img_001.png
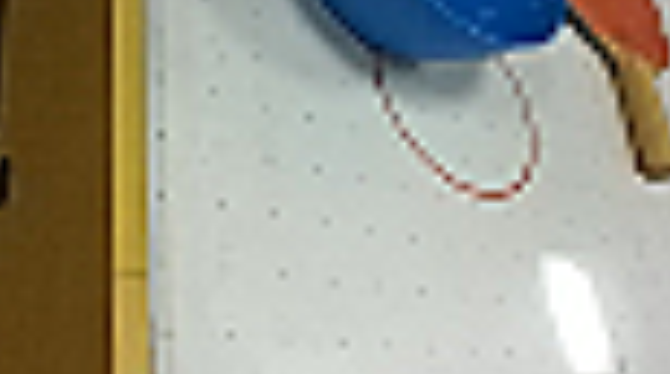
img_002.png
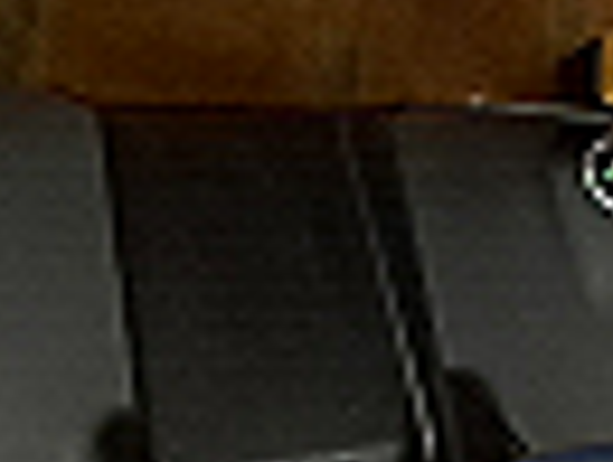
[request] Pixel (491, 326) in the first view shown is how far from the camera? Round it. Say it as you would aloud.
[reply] Thirty-eight centimetres
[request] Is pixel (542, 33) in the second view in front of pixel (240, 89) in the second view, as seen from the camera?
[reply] No
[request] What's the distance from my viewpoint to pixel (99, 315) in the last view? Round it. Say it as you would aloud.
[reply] Forty-four centimetres
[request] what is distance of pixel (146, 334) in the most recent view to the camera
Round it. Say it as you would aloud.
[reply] Forty-seven centimetres
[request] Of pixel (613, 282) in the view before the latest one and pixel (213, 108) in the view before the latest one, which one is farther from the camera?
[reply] Pixel (613, 282) in the view before the latest one
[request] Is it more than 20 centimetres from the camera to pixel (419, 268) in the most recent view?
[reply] Yes
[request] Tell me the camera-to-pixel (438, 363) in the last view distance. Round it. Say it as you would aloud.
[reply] Fifty-one centimetres
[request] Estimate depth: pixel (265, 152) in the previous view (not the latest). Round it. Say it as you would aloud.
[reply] Thirty-four centimetres
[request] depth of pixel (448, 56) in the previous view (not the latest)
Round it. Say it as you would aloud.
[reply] Thirty-eight centimetres
